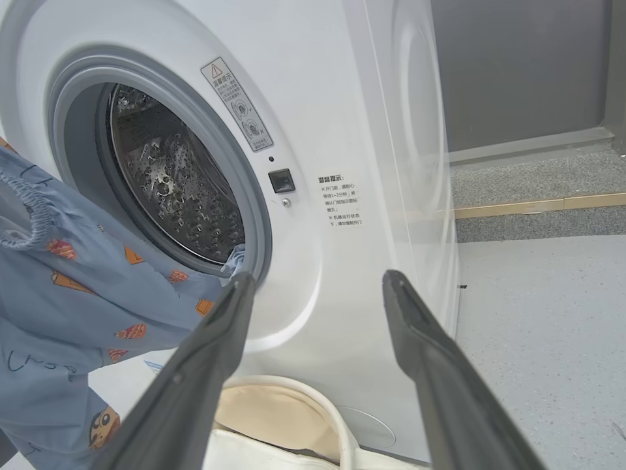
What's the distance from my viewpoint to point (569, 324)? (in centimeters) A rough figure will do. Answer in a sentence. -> The camera is 62 cm from point (569, 324).
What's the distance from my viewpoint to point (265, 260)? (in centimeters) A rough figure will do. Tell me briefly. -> Estimated at 38 cm.
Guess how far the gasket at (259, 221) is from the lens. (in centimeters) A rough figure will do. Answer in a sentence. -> I'd estimate 35 cm.
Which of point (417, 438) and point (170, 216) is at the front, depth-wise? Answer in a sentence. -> Point (417, 438) is closest.
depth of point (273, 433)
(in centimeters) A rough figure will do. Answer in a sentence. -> I'd say 48 cm.
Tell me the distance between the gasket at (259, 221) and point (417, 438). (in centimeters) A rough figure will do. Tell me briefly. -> Just about 36 cm.
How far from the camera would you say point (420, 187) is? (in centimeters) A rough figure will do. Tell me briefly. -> 38 cm.
